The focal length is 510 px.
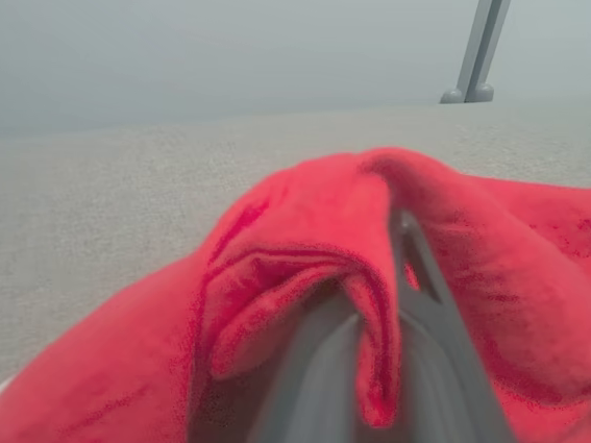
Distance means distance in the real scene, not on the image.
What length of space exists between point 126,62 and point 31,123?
117mm

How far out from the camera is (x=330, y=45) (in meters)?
0.668

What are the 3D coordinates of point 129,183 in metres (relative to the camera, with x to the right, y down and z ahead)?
(-0.090, -0.021, 0.302)

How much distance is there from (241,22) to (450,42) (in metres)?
0.331

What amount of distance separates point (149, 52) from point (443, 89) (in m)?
0.446

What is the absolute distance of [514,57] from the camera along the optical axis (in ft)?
2.585

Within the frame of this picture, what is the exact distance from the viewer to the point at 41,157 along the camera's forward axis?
323 mm

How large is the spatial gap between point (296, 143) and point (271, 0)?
1.072ft

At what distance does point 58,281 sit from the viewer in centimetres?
24.1

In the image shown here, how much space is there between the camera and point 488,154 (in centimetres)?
35.8

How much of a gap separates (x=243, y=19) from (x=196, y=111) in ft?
0.424

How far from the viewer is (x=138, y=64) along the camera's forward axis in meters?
0.593

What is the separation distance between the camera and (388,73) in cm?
73.3

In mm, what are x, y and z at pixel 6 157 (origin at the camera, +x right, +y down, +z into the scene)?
(-164, -38, 322)

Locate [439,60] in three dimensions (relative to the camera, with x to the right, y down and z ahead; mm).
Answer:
(218, -246, 753)

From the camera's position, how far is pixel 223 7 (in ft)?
1.920

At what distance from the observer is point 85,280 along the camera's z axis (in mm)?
241

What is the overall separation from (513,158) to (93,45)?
17.58 inches
